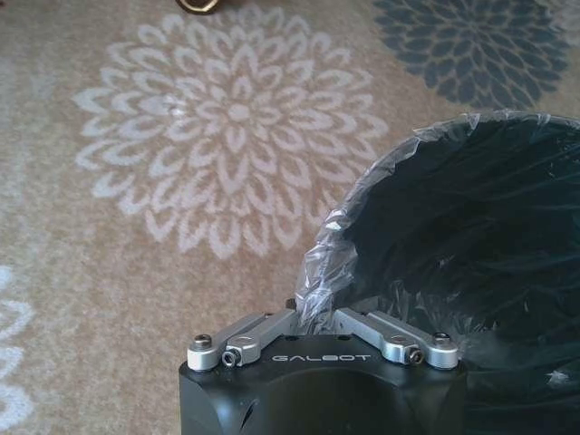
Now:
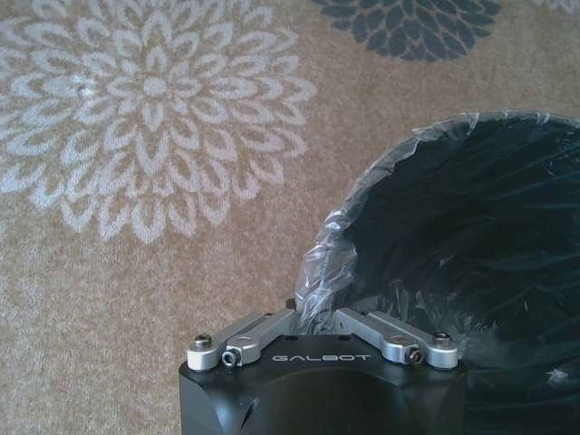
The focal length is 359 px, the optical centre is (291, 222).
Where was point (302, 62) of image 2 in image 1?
[375, 102]
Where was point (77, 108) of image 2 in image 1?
[168, 125]
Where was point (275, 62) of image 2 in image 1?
[350, 99]
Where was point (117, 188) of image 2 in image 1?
[198, 203]
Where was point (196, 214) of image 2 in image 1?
[269, 235]
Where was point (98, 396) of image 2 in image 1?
[164, 404]
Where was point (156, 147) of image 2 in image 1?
[236, 168]
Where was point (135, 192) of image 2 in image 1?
[214, 209]
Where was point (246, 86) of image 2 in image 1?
[323, 119]
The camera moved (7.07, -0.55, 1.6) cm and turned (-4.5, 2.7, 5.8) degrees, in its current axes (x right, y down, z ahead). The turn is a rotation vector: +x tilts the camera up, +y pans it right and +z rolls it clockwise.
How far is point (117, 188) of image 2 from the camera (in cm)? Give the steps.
Match in image 1: (198, 203)
Lens distortion: small
With the camera's turn undone = (198, 203) rotated by (4.5, -2.7, -5.8) degrees = (176, 185)
Disparity in x = 176 - 117 = 59 px
Pixels from centre = 176 - 291 = -115 px
Depth = (focal length · move right - pixels from centre · move ahead) / disparity = (359 · 7.07 - (-115) · 1.6) / 59 = (2538.13 - (-184)) / 59 = 2722.13 / 59 = 46.1 cm
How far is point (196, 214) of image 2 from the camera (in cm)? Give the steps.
Match in image 1: (269, 235)
Lens distortion: small
With the camera's turn undone = (269, 235) rotated by (4.5, -2.7, -5.8) degrees = (252, 210)
Disparity in x = 252 - 196 = 56 px
Pixels from centre = 252 - 291 = -39 px
Depth = (focal length · move right - pixels from centre · move ahead) / disparity = (359 · 7.07 - (-39) · 1.6) / 56 = (2538.13 - (-62.4)) / 56 = 2600.53 / 56 = 46.4 cm
